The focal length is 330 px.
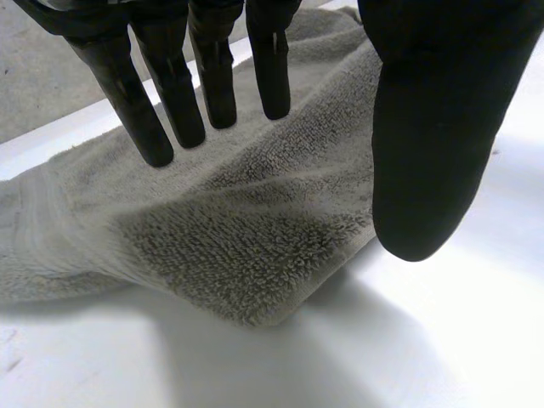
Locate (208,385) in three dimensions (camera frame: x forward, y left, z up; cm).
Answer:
(22.4, 4.3, -12.1)

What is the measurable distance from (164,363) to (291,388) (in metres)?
0.094

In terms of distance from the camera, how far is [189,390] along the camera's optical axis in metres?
0.224

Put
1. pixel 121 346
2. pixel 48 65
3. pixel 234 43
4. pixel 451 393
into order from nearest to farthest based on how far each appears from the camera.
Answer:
pixel 451 393
pixel 121 346
pixel 48 65
pixel 234 43

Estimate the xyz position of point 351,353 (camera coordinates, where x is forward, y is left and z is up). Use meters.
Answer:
(0.224, -0.053, -0.099)

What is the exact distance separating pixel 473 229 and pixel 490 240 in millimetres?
16

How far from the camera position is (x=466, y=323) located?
225 mm

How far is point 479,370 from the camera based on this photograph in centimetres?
20.4

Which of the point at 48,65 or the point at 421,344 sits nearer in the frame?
the point at 421,344

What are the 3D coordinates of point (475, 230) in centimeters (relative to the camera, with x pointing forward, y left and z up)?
(27.7, -16.9, -2.0)

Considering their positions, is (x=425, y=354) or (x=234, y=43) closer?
(x=425, y=354)

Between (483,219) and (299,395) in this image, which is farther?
(483,219)

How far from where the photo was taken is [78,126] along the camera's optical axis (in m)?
0.554

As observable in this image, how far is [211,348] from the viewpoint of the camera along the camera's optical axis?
243 millimetres

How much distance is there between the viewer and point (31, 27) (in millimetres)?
565

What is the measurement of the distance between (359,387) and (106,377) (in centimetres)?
17.7

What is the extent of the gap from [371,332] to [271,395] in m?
0.079

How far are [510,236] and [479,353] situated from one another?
0.354 feet

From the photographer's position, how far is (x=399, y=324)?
0.232 meters

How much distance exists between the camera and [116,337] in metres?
0.259

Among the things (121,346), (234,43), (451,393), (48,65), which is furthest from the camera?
(234,43)

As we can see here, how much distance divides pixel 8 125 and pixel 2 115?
0.060ft

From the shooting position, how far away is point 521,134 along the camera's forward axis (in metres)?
0.356
